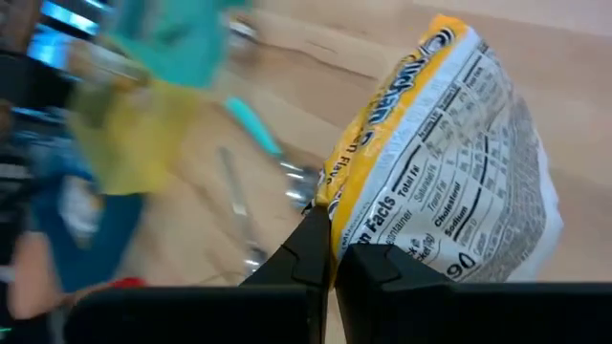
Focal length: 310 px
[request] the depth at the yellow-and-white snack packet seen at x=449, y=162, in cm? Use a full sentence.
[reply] The distance from the camera to the yellow-and-white snack packet seen at x=449, y=162 is 8.7 centimeters.
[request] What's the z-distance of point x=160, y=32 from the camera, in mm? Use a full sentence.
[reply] The z-distance from the camera to point x=160, y=32 is 404 millimeters.
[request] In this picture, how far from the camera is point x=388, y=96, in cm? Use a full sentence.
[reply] The distance between the lens and point x=388, y=96 is 9.1 centimeters.
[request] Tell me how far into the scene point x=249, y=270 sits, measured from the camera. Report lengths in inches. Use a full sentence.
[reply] The camera is separated from point x=249, y=270 by 13.9 inches.
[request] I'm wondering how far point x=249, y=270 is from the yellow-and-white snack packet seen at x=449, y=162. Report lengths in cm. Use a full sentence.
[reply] The estimated distance from point x=249, y=270 to the yellow-and-white snack packet seen at x=449, y=162 is 30.8 centimeters.
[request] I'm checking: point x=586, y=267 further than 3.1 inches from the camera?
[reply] yes
